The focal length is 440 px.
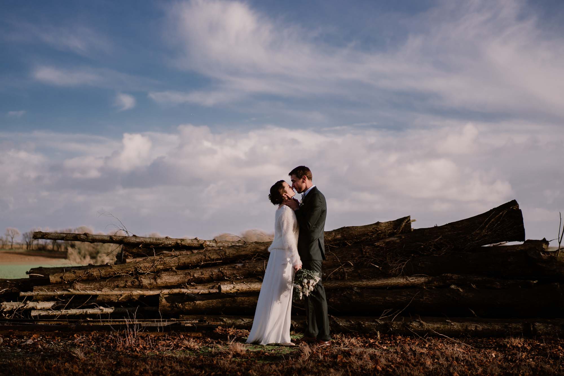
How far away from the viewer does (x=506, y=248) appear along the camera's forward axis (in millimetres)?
9859

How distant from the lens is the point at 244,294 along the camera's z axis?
391 inches

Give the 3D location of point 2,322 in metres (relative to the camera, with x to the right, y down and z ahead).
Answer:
(-6.45, 3.11, 10.08)

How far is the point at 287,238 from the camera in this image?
23.4 feet

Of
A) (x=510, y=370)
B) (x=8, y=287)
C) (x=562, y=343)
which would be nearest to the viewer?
(x=510, y=370)

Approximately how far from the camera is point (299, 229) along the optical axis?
7.42 m

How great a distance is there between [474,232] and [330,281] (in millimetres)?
3570

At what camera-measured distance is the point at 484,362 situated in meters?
6.76

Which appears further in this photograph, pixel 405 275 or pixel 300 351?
pixel 405 275

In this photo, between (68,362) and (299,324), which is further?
(299,324)

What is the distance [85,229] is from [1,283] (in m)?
23.8

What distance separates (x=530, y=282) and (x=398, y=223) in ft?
10.1

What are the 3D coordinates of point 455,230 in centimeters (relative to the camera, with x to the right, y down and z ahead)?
(413, 101, 1043)

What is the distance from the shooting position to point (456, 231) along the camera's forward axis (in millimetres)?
10398

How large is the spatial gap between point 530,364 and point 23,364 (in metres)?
7.44

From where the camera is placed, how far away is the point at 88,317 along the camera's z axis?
35.4 feet

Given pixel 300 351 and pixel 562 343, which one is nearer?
pixel 300 351

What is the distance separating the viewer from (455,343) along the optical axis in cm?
825

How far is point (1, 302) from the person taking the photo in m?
11.6

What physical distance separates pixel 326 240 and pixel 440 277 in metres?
2.78

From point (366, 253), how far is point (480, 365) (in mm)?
4107

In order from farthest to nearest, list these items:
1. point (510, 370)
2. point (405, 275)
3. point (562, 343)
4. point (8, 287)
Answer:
point (8, 287) > point (405, 275) > point (562, 343) > point (510, 370)

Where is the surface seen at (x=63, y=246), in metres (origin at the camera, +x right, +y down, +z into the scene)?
(-18.54, 4.95, 37.00)
